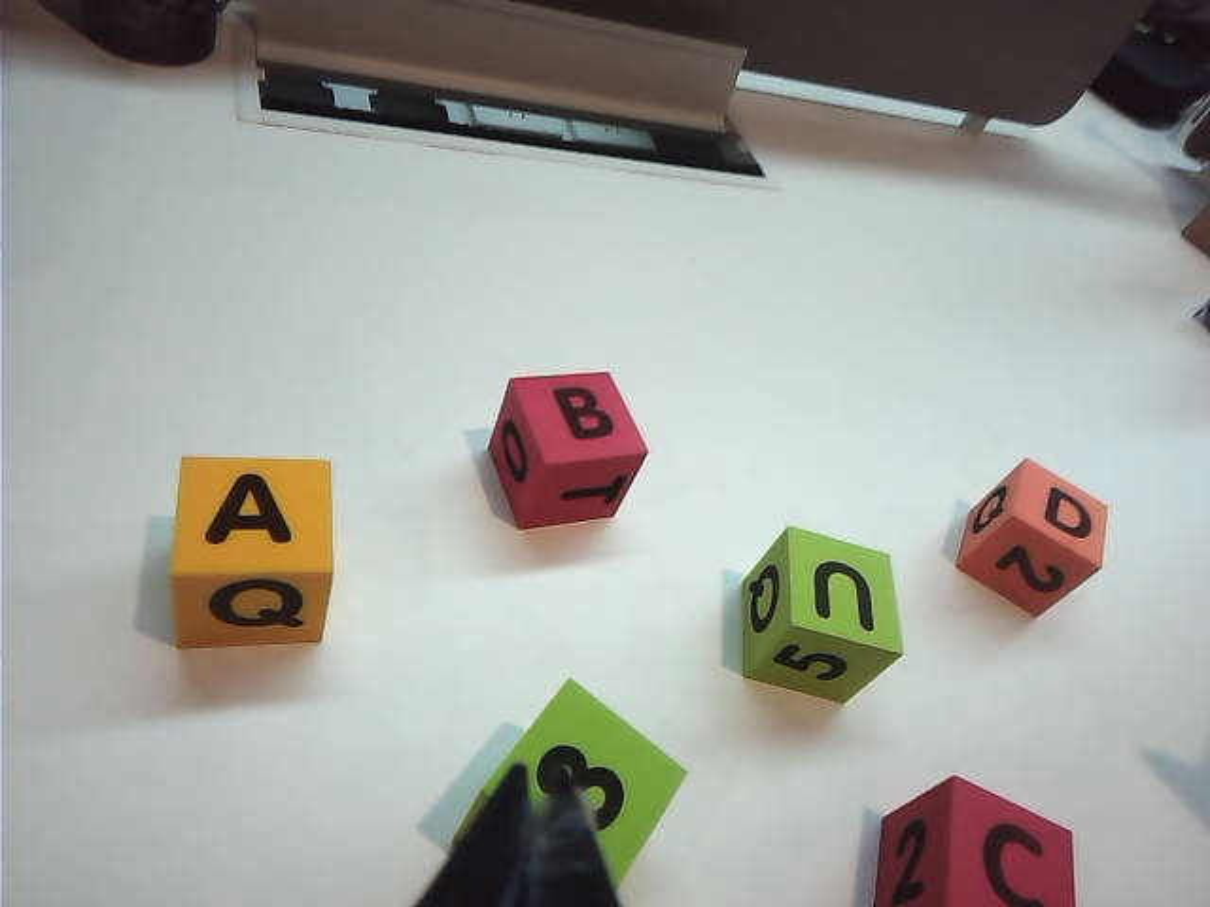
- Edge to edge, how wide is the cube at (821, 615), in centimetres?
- Around 7.5 centimeters.
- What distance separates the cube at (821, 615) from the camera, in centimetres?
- Around 35.5 centimeters.
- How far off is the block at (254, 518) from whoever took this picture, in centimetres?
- Around 30.0 centimeters.
